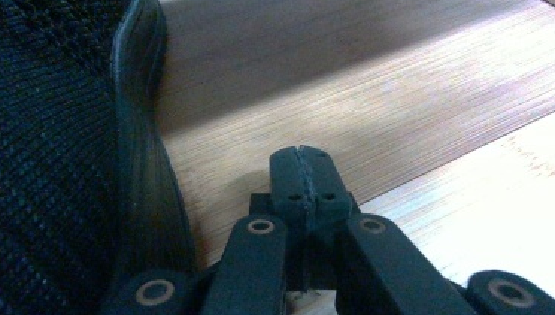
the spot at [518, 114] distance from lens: 5.2 in
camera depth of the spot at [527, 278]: 4.0 in
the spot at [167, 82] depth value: 5.8 in
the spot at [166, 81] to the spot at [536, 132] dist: 6.1 in
